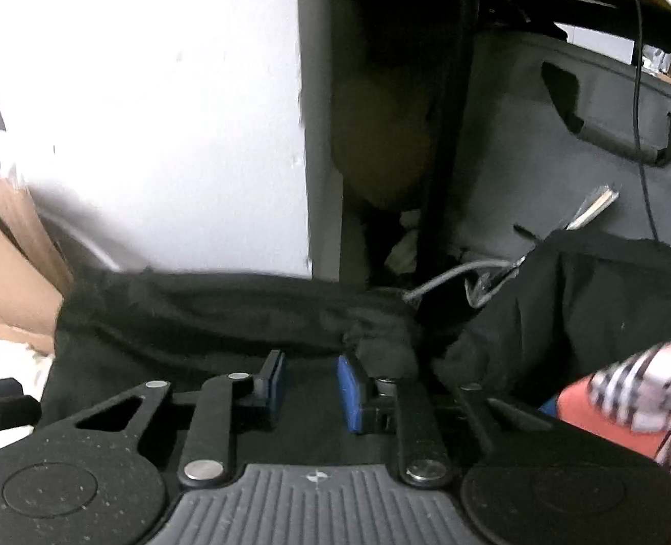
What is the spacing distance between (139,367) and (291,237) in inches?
4.96

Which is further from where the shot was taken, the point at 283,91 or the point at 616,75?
the point at 616,75

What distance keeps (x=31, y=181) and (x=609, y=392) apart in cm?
35.0

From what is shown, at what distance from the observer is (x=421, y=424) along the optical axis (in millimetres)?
73

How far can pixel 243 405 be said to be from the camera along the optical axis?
8.7cm

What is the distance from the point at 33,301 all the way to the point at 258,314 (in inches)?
8.82

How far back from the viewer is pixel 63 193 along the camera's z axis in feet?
0.712

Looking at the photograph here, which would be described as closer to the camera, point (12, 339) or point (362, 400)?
point (362, 400)

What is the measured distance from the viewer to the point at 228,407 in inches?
3.07

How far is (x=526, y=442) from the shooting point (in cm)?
6.2

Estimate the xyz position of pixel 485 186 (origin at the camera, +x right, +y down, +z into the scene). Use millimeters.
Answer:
(147, -83, 345)

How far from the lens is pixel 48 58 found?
0.154 m

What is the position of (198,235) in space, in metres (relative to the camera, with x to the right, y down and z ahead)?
(-0.090, -0.024, 0.239)

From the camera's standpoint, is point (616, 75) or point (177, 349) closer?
point (177, 349)

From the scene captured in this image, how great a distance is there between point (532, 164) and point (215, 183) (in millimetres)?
277

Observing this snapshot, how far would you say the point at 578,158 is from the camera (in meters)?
0.287

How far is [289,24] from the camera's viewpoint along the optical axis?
157 millimetres

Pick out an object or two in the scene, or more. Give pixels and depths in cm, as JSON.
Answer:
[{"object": "suitcase", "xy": [578, 144], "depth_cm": 28.5}, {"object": "black garment", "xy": [221, 312], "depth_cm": 21.4}]
